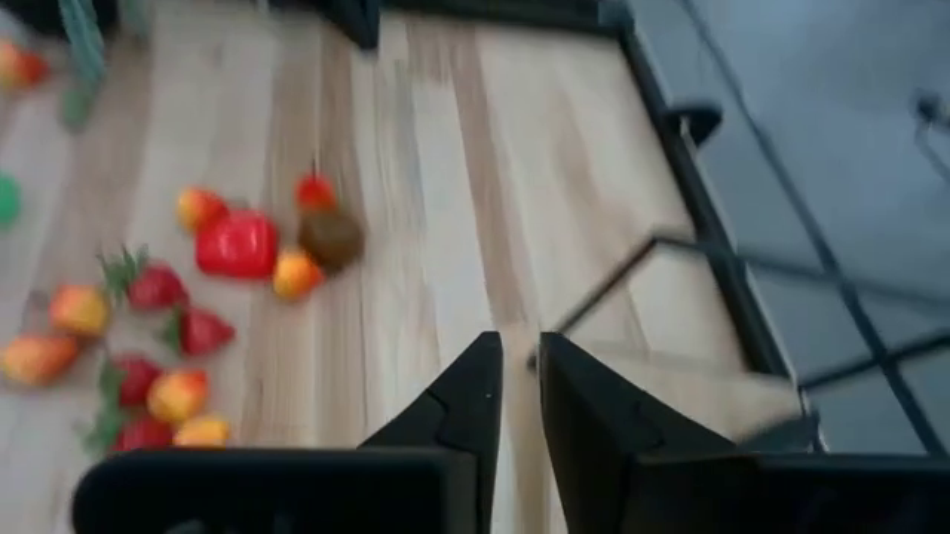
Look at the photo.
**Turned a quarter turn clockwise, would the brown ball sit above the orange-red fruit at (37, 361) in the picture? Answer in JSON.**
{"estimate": "no"}

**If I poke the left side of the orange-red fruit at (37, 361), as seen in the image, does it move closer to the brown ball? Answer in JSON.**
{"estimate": "yes"}

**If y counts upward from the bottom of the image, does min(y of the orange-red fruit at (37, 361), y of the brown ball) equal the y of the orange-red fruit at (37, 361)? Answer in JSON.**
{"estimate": "yes"}

